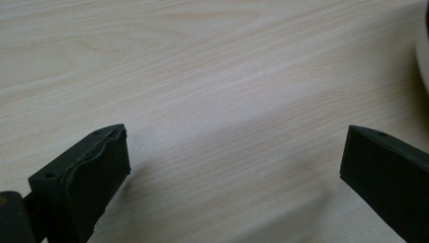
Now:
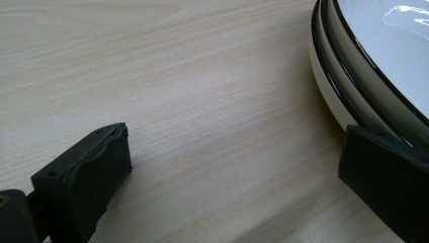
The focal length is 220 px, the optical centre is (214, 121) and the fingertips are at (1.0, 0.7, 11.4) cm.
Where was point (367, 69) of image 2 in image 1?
out of view
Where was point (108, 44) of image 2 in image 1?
[195, 54]
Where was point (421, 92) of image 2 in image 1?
out of view
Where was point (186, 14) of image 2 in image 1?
[266, 20]
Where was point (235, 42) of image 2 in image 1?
[320, 47]
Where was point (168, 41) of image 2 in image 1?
[251, 49]
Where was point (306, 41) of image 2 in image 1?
[413, 37]
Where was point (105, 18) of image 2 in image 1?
[189, 28]
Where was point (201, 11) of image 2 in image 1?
[281, 15]
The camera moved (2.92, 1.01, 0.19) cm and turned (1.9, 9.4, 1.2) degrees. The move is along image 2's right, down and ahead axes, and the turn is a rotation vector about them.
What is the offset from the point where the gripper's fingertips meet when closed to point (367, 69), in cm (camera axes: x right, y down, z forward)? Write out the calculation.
In image 1: out of view, so can't triangulate
Depth ≈ 7.3 cm
Right of the camera = (x - centre x) * depth / focal length = (367 - 214) * 7.3 / 220 = 5.1 cm
Down from the camera = (y - centre y) * depth / focal length = (69 - 121) * 7.3 / 220 = -1.7 cm
Offset = (right, down, depth) - fingertips = (5.1, -1.7, 7.3) - (1.0, 0.7, 11.4) = (4.1, -2.4, -4.1) cm
Is that point where the fingertips would close? no
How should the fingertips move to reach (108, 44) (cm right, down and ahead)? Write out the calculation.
In image 1: (195, 54)
Lens distortion: small
With the camera's turn undone = (195, 54) rotated by (-1.9, -9.4, -1.2) degrees = (157, 61)
Parallax in x = 157 - 108 = 49 px
Pixels from centre = 157 - 214 = -57 px
Depth = (focal length * move right - pixels from centre * move ahead) / parallax = (220 * 2.92 - (-57) * 0.19) / 49 = (642.4 - (-10.83)) / 49 = 653.23 / 49 = 13.3 cm
Right of the camera = (x - centre x) * depth / focal length = (108 - 214) * 13.3 / 220 = -6.4 cm
Down from the camera = (y - centre y) * depth / focal length = (44 - 121) * 13.3 / 220 = -4.7 cm
Offset = (right, down, depth) - fingertips = (-6.4, -4.7, 13.3) - (1.0, 0.7, 11.4) = (-7.4, -5.4, 1.9) cm
Is that point where the fingertips would close? no
